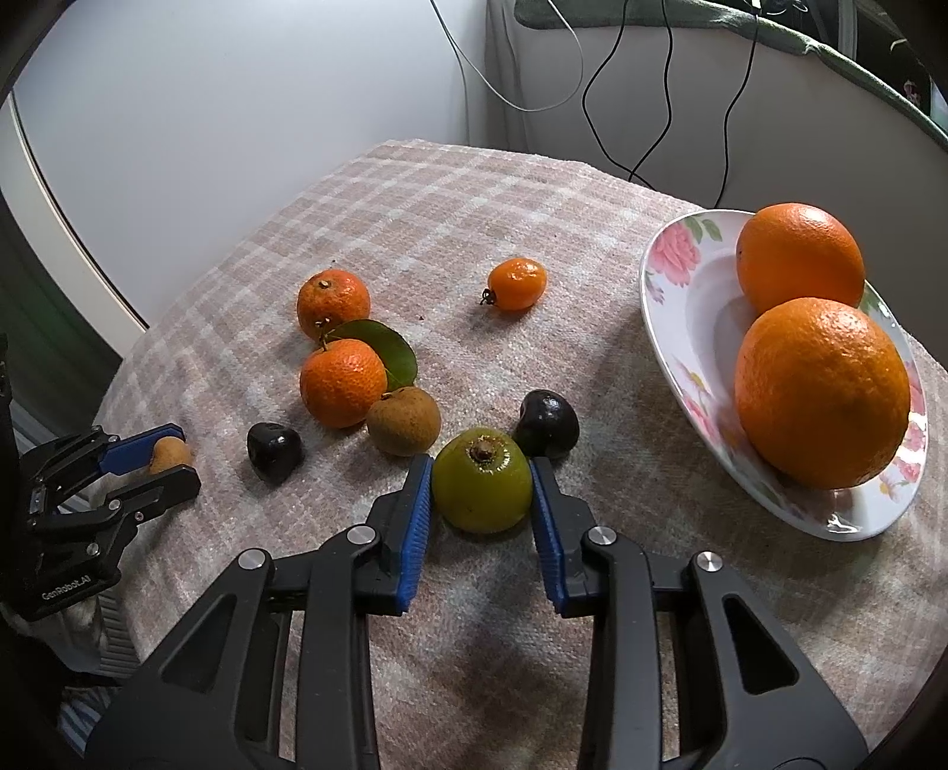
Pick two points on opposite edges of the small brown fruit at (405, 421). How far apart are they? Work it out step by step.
Physical size ≈ 2.7 cm
Endpoints: (368, 432), (439, 412)
Size in pixels = sqrt((439 - 368)^2 + (432 - 412)^2) = 74 px
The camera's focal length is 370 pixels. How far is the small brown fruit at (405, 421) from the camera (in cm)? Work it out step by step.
Depth = focal length * physical size / size in pixels = 370 * 2.7 / 74 = 13.5 cm
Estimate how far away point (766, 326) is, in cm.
8.7
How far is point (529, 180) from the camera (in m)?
0.251
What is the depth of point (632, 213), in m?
0.214
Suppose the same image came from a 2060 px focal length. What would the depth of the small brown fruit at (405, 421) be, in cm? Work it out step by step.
Depth = focal length * physical size / size in pixels = 2060 * 2.7 / 74 = 75.2 cm
